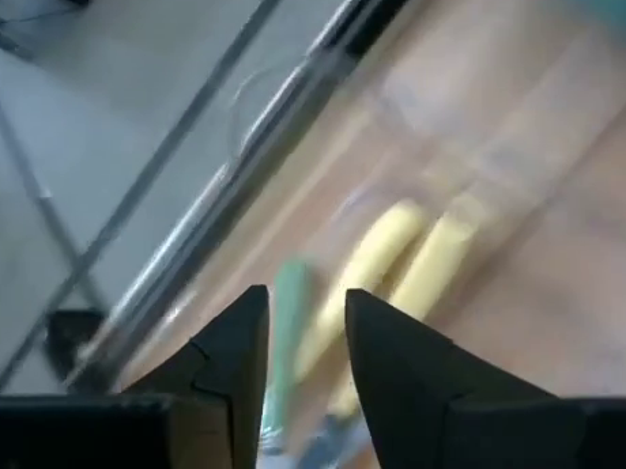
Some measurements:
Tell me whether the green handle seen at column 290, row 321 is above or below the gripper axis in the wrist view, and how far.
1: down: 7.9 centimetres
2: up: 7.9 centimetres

1: down: 7.9 centimetres

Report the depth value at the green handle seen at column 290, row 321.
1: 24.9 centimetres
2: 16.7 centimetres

1: 24.9 centimetres

